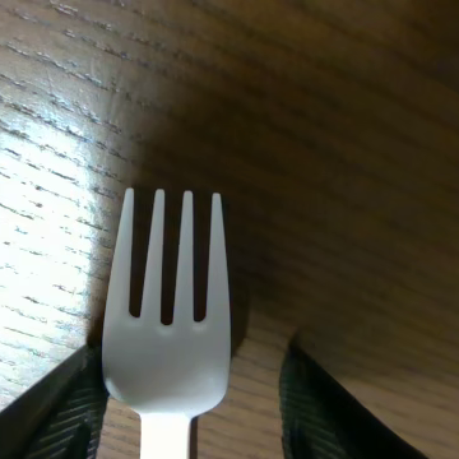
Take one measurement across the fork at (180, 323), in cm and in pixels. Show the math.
Physical span: about 2.5 cm
Edges: (103, 323), (230, 323)
Span in the image = 230 - 103 = 127 px
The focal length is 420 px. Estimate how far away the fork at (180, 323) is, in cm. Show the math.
Depth = focal length * physical span / span in the image = 420 * 2.5 / 127 = 8.3 cm
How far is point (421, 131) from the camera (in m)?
0.070
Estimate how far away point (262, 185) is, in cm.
7.5
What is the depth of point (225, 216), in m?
0.078
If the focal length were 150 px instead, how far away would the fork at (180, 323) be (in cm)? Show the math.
Depth = focal length * physical span / span in the image = 150 * 2.5 / 127 = 3.0 cm
